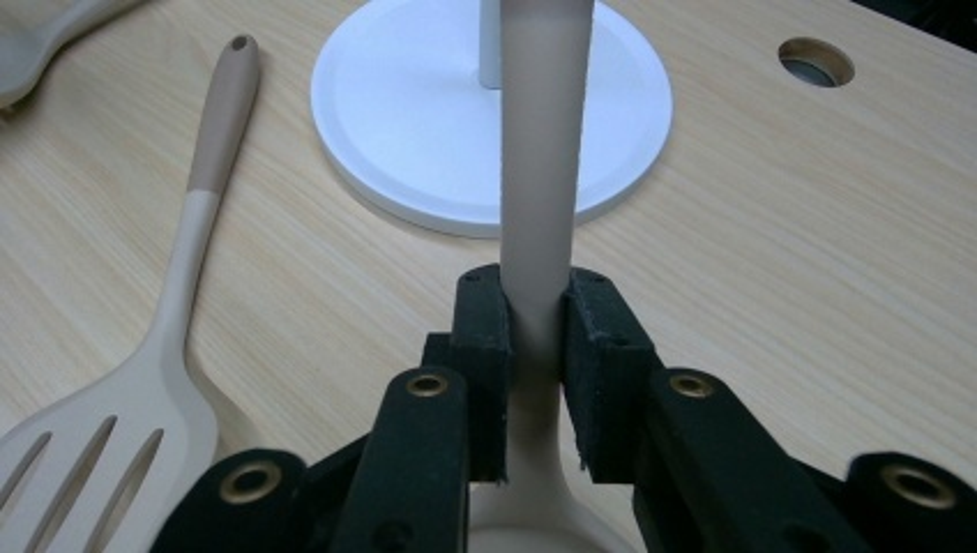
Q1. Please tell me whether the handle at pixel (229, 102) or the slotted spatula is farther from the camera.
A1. handle

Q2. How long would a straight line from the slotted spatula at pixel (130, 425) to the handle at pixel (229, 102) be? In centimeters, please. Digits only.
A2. 17.2

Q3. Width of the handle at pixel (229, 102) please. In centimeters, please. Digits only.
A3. 2.4

